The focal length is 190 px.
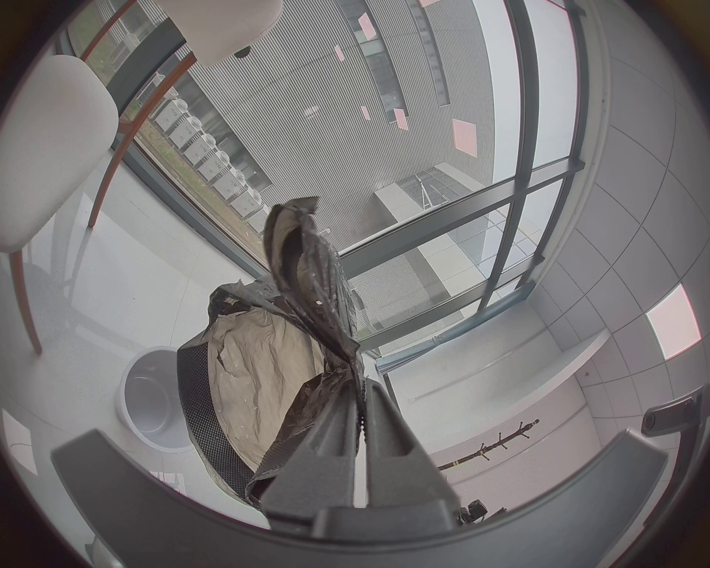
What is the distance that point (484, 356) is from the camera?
2.56 metres

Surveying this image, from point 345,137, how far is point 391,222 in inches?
22.40

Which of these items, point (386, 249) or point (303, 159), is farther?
point (386, 249)

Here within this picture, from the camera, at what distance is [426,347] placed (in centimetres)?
271.4

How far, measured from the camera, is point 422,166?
2.922 ft

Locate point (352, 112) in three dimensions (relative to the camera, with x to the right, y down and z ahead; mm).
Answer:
(-8, -710, 627)

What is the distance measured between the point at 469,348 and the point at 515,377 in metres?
0.93

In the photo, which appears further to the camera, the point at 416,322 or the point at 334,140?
the point at 416,322

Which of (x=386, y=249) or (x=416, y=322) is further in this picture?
(x=416, y=322)

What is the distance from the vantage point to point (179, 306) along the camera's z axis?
0.54m

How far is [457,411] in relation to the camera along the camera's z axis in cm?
237.2

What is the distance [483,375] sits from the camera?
2461 millimetres

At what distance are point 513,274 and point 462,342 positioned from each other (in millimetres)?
1308

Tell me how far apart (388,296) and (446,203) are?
90.6cm

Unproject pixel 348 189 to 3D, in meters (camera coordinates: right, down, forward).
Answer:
(-0.028, -0.478, 0.904)

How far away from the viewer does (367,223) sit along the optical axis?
109.9cm

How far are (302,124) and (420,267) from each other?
4.127 ft

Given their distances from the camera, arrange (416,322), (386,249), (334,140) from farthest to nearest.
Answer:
1. (416,322)
2. (386,249)
3. (334,140)

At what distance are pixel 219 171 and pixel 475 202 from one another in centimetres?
145.3

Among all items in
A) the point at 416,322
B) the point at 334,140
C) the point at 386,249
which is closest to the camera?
the point at 334,140

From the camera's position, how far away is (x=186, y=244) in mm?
661

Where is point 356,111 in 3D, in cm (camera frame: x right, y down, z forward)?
(0.9, -71.6, 62.5)

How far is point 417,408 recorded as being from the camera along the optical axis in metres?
2.57
